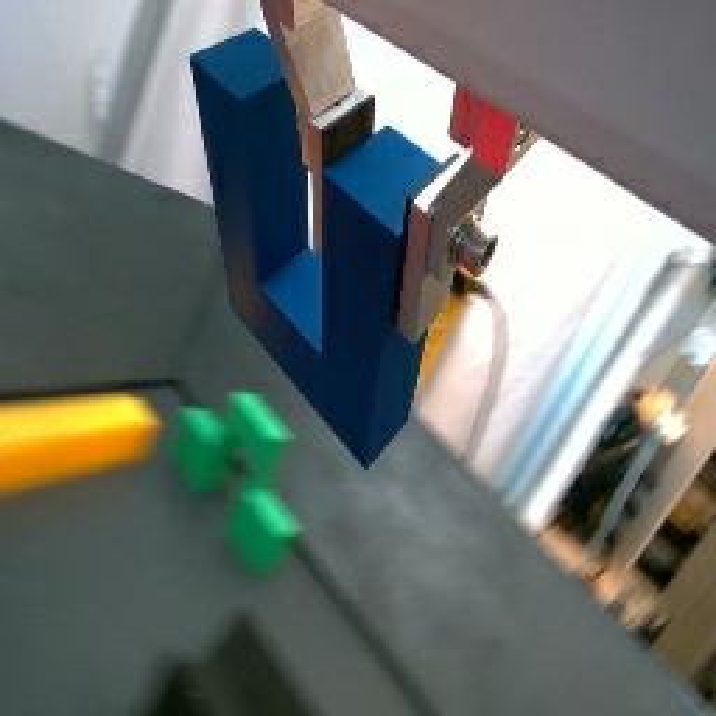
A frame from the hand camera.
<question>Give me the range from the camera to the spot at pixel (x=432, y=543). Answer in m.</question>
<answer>In camera coordinates, the spot at pixel (x=432, y=543) has a depth of 0.519 meters.</answer>
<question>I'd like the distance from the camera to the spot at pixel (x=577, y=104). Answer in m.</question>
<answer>The distance from the camera to the spot at pixel (x=577, y=104) is 0.065 meters.</answer>
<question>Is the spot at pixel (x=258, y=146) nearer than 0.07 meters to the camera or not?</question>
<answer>No.</answer>
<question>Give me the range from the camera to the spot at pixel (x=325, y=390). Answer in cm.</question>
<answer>The estimated depth of the spot at pixel (x=325, y=390) from the camera is 18.2 centimeters.</answer>
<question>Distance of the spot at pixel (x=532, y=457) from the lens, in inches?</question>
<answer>The camera is separated from the spot at pixel (x=532, y=457) by 22.8 inches.</answer>
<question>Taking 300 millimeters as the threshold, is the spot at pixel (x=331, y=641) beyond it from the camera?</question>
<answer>Yes.</answer>
